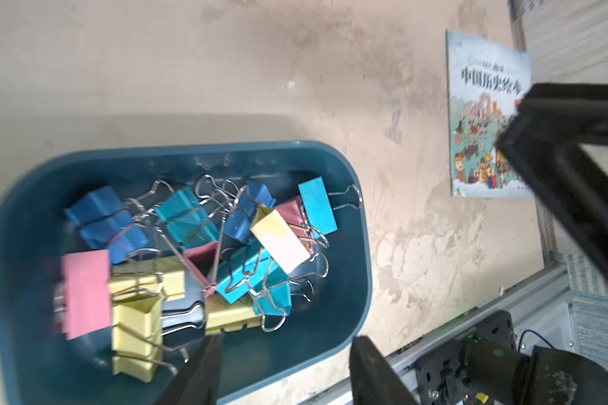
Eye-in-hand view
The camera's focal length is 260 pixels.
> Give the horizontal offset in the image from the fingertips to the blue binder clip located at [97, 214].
13.2 cm to the left
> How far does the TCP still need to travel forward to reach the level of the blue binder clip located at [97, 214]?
9.6 cm
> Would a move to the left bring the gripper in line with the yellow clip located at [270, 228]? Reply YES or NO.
YES
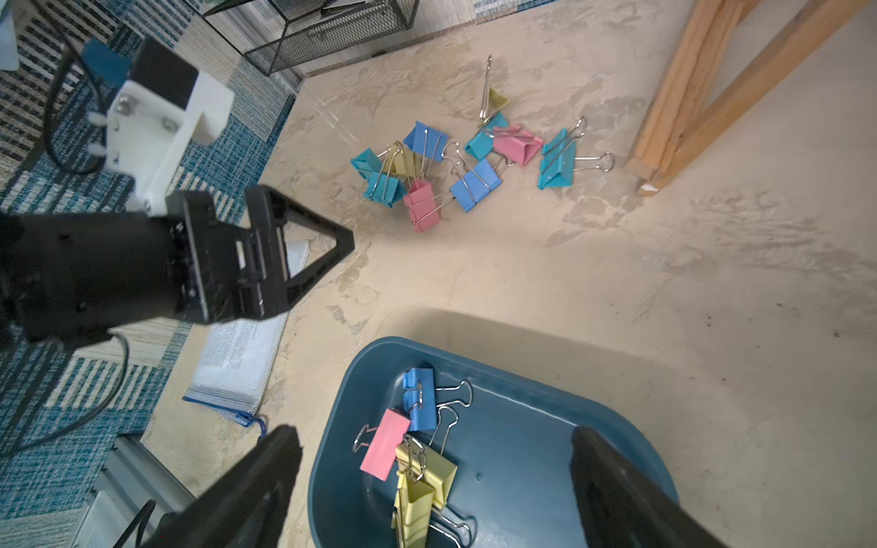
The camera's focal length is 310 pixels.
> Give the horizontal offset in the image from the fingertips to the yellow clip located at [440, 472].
0.5 cm to the right
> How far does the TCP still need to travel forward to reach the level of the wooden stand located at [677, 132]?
20.1 cm
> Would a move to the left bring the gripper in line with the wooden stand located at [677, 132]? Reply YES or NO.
NO
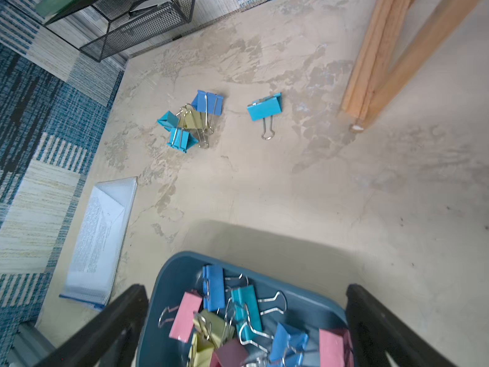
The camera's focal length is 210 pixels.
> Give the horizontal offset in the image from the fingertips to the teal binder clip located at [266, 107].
3.1 cm to the right
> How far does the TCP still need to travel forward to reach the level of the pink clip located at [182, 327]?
9.9 cm
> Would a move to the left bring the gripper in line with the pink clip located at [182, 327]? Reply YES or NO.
YES
